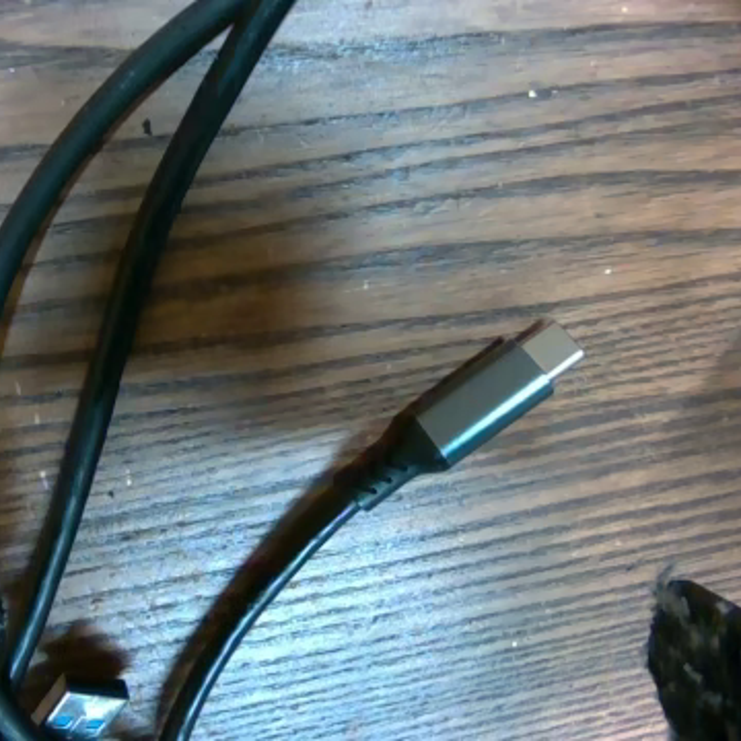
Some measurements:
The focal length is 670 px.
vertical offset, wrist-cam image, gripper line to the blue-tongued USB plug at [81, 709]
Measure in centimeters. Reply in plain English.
From the hand camera's perspective, the blue-tongued USB plug at [81, 709] is offset from the gripper centerline by 2.6 cm down.
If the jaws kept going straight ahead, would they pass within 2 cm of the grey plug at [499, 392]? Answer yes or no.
No.
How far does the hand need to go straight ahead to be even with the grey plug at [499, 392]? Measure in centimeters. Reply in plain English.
In the gripper's forward direction, the gap from the tips to the grey plug at [499, 392] measures 2.2 cm.
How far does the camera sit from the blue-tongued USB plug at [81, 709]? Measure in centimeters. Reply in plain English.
Measured from the camera, the blue-tongued USB plug at [81, 709] is 11.0 cm away.
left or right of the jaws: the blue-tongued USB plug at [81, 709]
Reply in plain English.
Relative to the gripper, the blue-tongued USB plug at [81, 709] is on the left.
